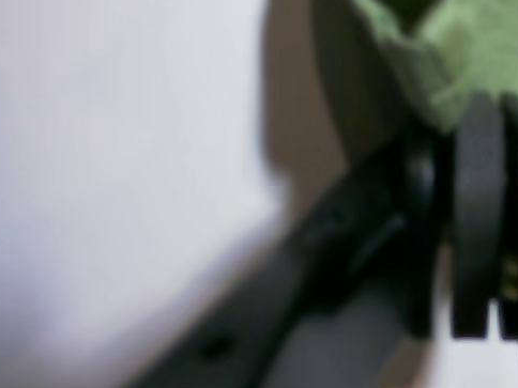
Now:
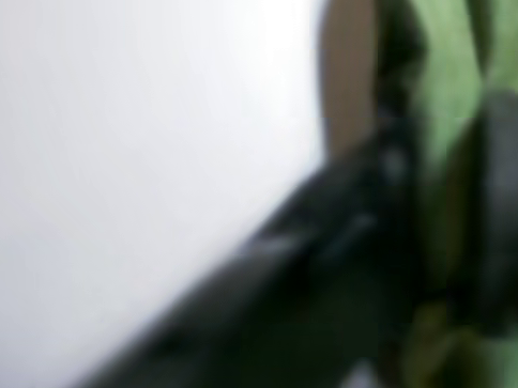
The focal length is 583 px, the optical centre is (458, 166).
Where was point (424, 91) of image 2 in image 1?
moved
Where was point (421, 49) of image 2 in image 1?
moved
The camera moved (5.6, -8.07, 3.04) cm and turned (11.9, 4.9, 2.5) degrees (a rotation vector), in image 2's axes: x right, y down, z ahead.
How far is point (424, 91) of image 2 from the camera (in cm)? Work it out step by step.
Same point in image 1: it moved, so can't triangulate
Estimated depth ≈ 10.5 cm
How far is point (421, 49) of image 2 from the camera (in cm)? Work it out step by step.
Same point in image 1: it moved, so can't triangulate
Estimated depth ≈ 10.7 cm
